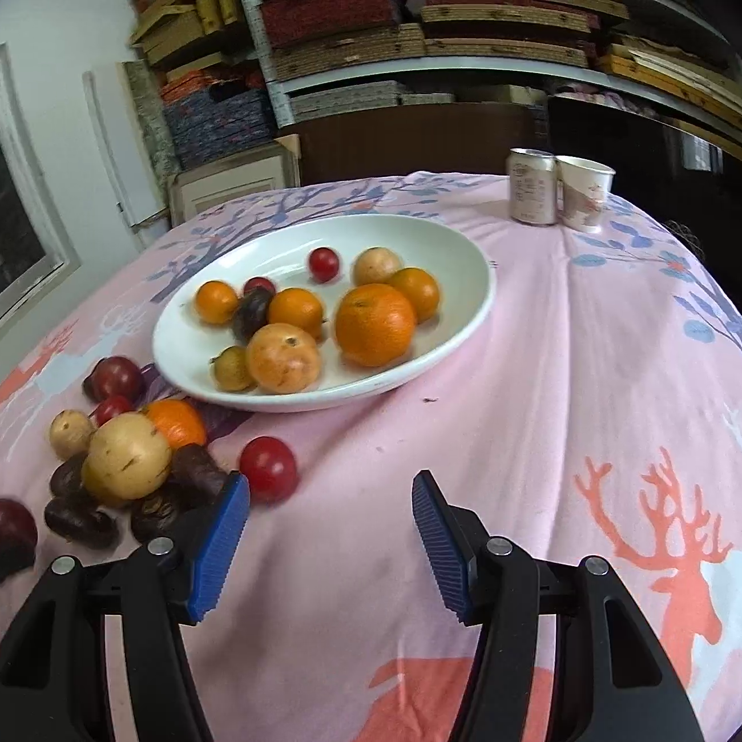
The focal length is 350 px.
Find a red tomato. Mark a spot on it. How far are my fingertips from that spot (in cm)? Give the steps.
Where the fingertips would meet: at (335, 486), depth: about 12.9 cm
Red tomato: at (267, 466), depth: about 15.2 cm
Ahead = object depth - fingertip depth = 15.2 - 12.9 = 2.3 cm
Right of the fingertips: about -3.0 cm
Down from the fingertips: about -0.2 cm
Distance = sqrt(ahead^2 + right^2 + down^2) = sqrt(2.3^2 + (-3.0)^2 + (-0.2)^2) = 3.8 cm
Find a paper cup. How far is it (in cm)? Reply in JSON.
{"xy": [583, 190], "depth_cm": 27.0}
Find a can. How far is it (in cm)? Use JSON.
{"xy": [533, 185], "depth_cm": 30.2}
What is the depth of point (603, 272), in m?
0.23
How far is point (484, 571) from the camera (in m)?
0.07
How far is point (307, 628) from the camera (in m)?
0.12
